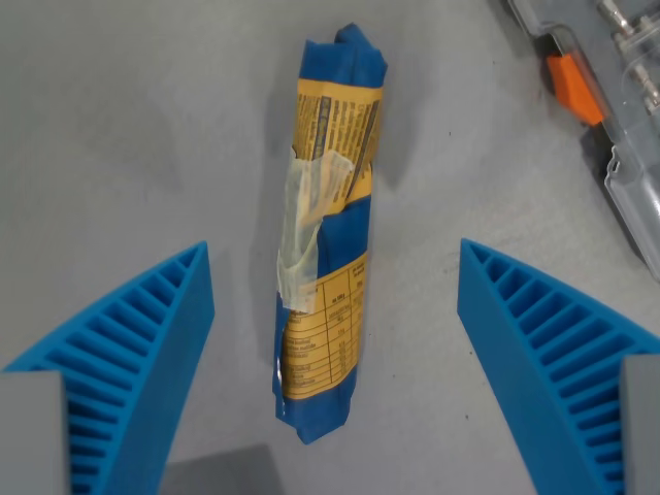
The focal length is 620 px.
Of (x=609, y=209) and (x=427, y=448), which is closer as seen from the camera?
(x=609, y=209)

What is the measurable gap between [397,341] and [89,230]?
0.134m

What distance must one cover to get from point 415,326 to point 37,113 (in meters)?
0.169

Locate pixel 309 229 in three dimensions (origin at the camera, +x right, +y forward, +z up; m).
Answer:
(-0.008, 0.214, 0.008)

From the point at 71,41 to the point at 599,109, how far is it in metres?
0.183

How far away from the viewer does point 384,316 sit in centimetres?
26.4

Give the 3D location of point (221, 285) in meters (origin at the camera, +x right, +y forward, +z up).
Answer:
(-0.046, 0.257, -0.013)

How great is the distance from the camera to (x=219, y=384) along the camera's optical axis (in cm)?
27.5

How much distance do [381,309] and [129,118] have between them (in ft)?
0.408

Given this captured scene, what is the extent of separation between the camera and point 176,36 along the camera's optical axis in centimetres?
21.8

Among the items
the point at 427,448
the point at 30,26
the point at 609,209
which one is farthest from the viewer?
the point at 427,448

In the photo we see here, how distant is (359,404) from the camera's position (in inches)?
11.03

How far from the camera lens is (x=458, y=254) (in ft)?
0.833

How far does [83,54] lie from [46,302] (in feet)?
0.336

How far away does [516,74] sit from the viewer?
0.745 ft

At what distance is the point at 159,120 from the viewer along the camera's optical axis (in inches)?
9.05

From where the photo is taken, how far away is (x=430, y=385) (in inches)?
10.91

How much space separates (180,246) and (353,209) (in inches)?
2.89

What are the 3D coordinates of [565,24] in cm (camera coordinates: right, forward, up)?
(7.4, 20.2, 7.4)

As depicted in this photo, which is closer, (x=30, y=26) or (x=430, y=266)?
(x=30, y=26)

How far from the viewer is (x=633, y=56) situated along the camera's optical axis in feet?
0.677

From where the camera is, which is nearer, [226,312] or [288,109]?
[288,109]

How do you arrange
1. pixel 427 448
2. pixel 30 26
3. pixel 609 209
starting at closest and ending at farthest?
pixel 30 26
pixel 609 209
pixel 427 448
